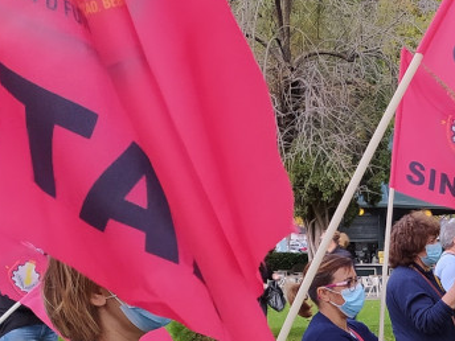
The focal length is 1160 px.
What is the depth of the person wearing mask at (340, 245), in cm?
1100.0
